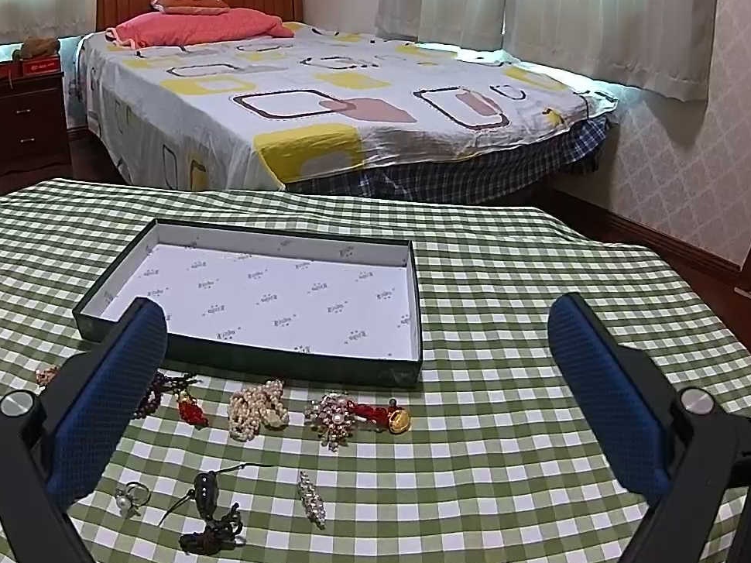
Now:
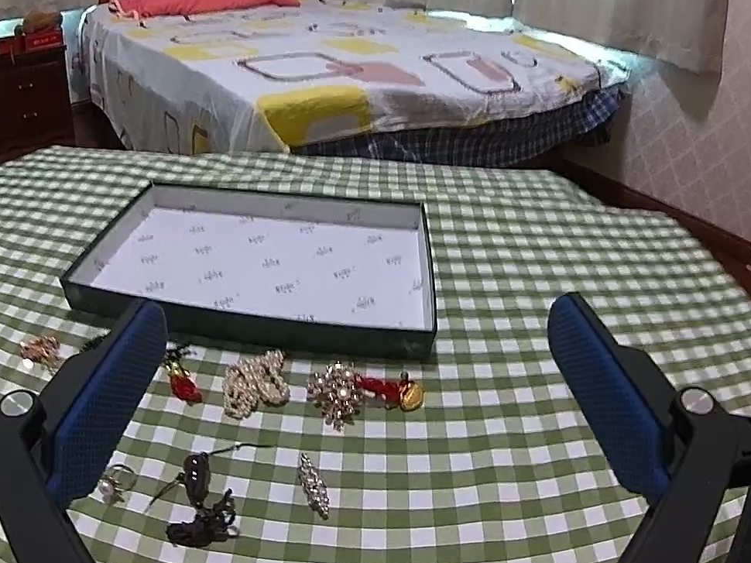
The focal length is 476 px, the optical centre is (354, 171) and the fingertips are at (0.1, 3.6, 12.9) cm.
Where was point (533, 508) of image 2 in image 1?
[510, 520]
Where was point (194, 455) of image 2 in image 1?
[203, 474]
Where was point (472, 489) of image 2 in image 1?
[454, 503]
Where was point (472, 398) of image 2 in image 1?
[455, 422]
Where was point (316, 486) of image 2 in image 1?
[314, 500]
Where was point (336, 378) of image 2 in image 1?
[331, 404]
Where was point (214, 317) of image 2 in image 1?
[218, 348]
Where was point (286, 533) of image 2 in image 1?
[288, 542]
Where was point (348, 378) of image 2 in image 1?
[341, 404]
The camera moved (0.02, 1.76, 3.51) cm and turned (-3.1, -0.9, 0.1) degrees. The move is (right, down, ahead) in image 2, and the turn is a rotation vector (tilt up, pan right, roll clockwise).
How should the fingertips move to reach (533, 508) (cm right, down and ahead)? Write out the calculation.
Match in image 1: (510, 520)
Lens distortion: too large to triangulate
Estimated depth ≈ 22.7 cm
Right of the camera ≈ 11.2 cm
Down from the camera ≈ 21.2 cm
Offset = (right, down, depth) - fingertips = (11.2, 21.2, 22.7) - (0.1, 3.6, 12.9) = (11.1, 17.6, 9.8) cm
Is that point where the fingertips would close? no
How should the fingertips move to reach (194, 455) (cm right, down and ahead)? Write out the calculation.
Match in image 1: (203, 474)
Lens distortion: too large to triangulate
Estimated depth ≈ 24.8 cm
Right of the camera ≈ -10.1 cm
Down from the camera ≈ 17.9 cm
Offset = (right, down, depth) - fingertips = (-10.1, 17.9, 24.8) - (0.1, 3.6, 12.9) = (-10.2, 14.3, 11.9) cm
Is that point where the fingertips would close? no
